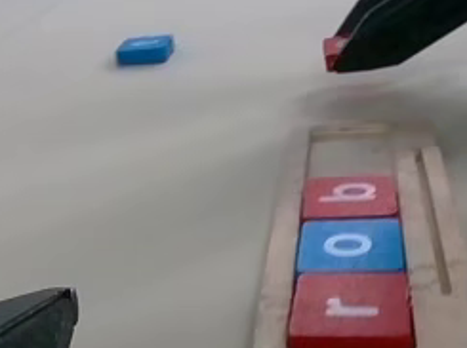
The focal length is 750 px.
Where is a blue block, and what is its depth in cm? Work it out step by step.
Location: (145, 48)
Opposite edges: (114, 54), (175, 48)
Apparent size = sqrt((175 - 114)**2 + (54 - 48)**2) = 61 px
True size ~ 3.6 cm
Distance = focal length * true size / apparent size = 750 * 3.6 / 61 = 44.3 cm
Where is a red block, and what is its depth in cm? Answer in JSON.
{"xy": [334, 52], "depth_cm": 34.7}
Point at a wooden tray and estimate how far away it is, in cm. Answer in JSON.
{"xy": [458, 310], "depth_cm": 20.0}
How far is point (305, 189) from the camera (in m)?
0.263
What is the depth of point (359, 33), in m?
0.330
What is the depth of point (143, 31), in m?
0.500
